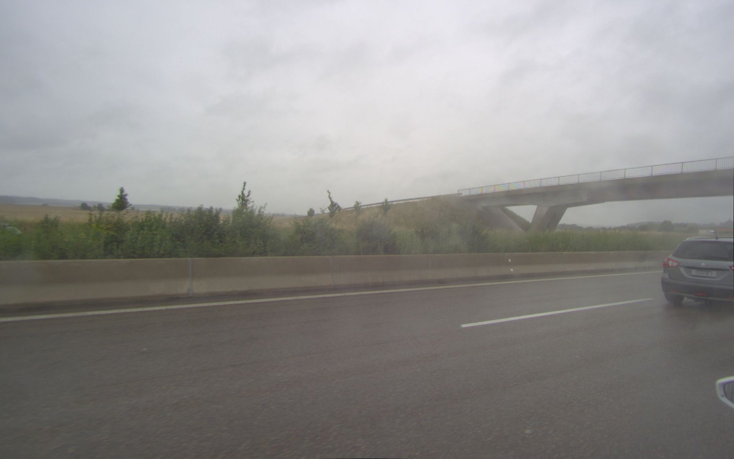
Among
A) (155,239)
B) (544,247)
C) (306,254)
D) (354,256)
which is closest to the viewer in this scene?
(155,239)

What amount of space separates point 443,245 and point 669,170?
119 ft

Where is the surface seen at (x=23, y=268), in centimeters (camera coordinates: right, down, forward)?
(-662, 67, 719)

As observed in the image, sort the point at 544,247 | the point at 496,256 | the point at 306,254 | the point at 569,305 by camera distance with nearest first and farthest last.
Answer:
1. the point at 569,305
2. the point at 306,254
3. the point at 496,256
4. the point at 544,247

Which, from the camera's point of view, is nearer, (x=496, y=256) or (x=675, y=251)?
(x=675, y=251)

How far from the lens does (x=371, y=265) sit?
36.2ft

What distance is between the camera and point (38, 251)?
24.9 feet

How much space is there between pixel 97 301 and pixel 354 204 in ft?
211

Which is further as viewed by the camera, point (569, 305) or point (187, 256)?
point (187, 256)

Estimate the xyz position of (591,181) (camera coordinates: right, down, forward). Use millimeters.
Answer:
(25278, -5540, 42901)

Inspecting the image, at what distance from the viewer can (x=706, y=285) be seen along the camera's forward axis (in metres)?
6.57

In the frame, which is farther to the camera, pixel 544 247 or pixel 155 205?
pixel 544 247

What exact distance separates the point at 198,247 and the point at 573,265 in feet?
48.1

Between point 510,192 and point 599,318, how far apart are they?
49144mm

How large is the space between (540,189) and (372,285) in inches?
1777

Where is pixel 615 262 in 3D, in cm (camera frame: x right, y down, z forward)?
(487, 58, 745)

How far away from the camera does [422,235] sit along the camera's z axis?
41.9 ft

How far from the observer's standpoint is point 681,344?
6.61m

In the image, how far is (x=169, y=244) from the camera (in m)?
8.90

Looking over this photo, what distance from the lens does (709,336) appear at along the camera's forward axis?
6.41 metres

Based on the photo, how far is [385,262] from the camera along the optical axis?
11.4 metres

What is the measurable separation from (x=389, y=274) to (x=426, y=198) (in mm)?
52558

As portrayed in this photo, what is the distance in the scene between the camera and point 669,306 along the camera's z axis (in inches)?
268
